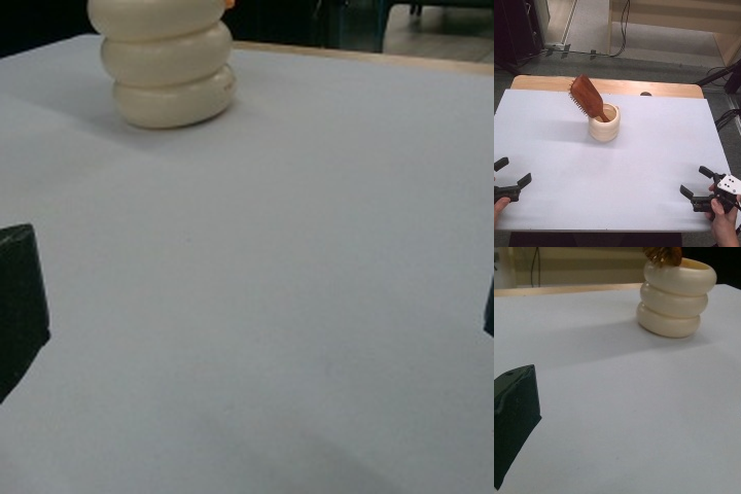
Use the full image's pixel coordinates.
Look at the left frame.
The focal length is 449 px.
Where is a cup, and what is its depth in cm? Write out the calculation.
Pixel: (165, 64)
Edges: (103, 64), (227, 64)
Span in the image = 227 − 103 = 124 px
True span ≈ 9.3 cm
Distance = focal length × true span ÷ span in the image = 449 × 9.3 ÷ 124 = 33.7 cm
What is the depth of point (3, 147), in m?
0.359
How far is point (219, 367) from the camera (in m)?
0.164
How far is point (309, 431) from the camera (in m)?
0.140
